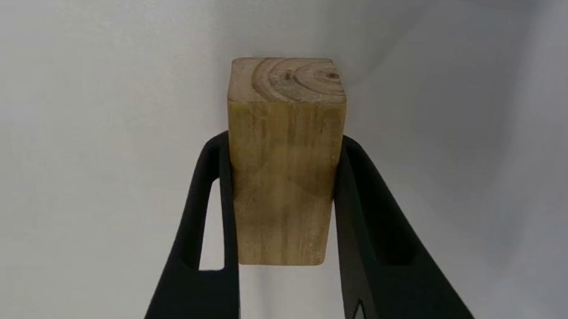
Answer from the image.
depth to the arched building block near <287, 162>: 4.2 in.
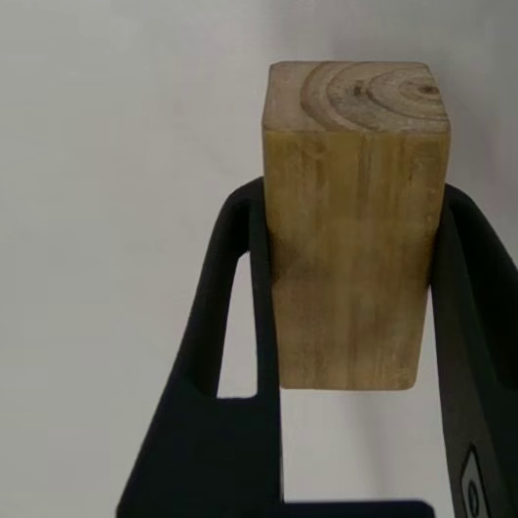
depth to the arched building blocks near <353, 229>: 4.3 in.
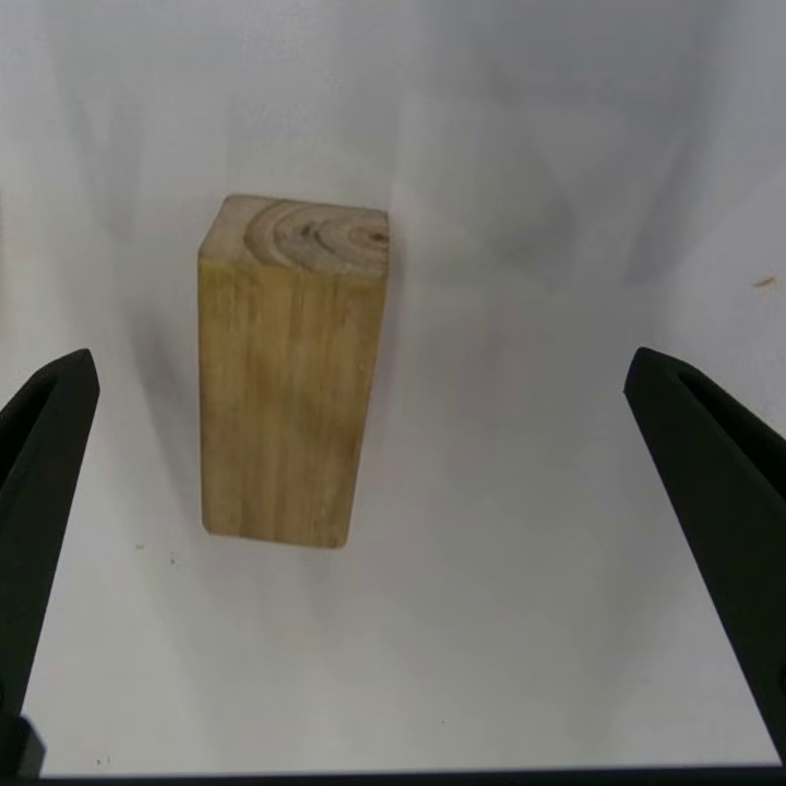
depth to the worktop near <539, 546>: 7.0 in.
